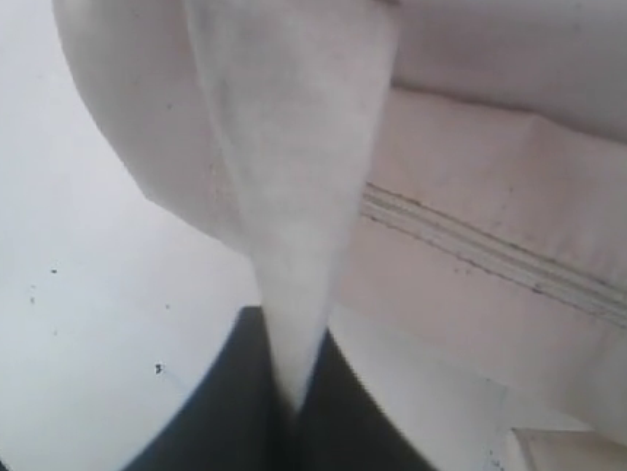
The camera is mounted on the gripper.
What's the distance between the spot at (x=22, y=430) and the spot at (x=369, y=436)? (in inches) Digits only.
10.4
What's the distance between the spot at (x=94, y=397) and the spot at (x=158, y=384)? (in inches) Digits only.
1.2
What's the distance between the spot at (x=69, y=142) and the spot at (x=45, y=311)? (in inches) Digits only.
2.8
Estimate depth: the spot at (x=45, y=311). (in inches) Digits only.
11.9
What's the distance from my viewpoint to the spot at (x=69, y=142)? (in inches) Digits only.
11.8
